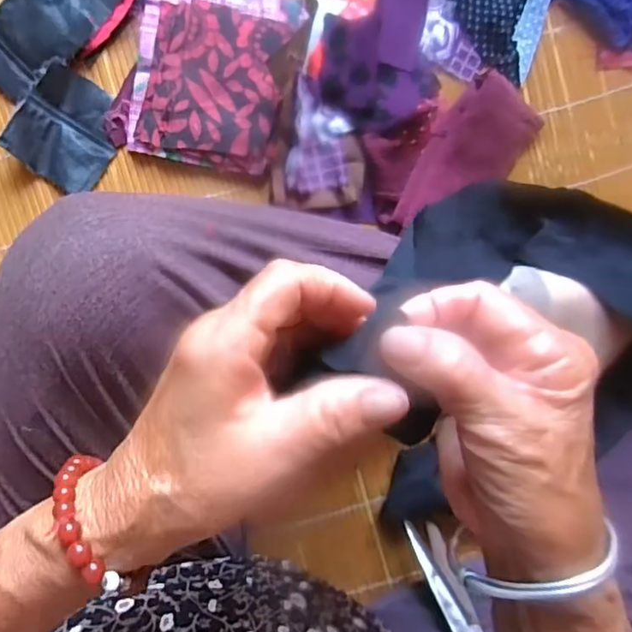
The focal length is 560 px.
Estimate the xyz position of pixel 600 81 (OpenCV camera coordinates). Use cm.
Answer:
(23.2, -19.6, 48.2)

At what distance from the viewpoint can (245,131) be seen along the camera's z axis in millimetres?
398

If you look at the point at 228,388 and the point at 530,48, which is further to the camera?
the point at 530,48

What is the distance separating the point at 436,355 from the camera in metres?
0.207

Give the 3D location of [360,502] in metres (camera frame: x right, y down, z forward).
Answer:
(0.031, 0.144, 0.453)

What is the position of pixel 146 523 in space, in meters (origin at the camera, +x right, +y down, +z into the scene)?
(-0.058, 0.069, 0.187)

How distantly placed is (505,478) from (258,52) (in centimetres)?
32.7

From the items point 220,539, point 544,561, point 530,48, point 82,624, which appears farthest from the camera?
point 530,48

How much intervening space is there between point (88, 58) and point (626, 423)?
0.472m

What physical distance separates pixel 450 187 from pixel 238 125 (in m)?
0.171

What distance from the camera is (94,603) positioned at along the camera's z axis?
299 millimetres

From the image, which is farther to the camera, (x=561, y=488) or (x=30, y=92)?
(x=30, y=92)

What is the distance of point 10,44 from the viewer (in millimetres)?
356

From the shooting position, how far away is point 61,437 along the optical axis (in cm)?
26.8

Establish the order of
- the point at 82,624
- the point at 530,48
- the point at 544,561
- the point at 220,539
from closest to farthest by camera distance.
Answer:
the point at 544,561 → the point at 82,624 → the point at 220,539 → the point at 530,48

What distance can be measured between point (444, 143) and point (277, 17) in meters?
0.158

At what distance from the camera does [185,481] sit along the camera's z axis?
18.7cm

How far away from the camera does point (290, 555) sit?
0.439 metres

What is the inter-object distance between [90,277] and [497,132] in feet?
1.126

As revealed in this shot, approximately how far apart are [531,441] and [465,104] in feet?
1.039

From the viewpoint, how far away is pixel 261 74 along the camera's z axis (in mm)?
393

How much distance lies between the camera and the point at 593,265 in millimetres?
459

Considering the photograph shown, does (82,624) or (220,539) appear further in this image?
(220,539)
